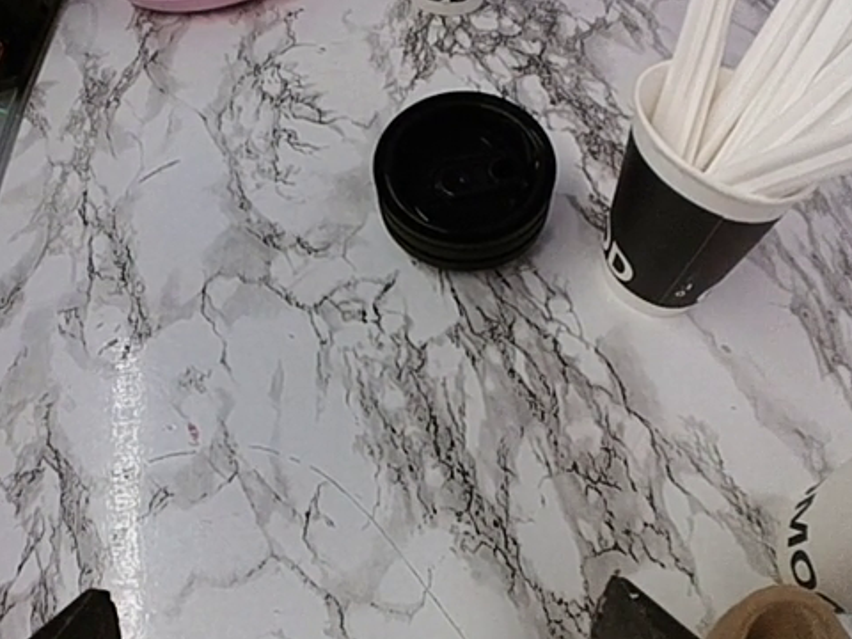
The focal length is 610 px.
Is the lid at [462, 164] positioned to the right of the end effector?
Yes.
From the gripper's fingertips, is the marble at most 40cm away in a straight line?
Yes.
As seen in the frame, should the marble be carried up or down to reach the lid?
Up.
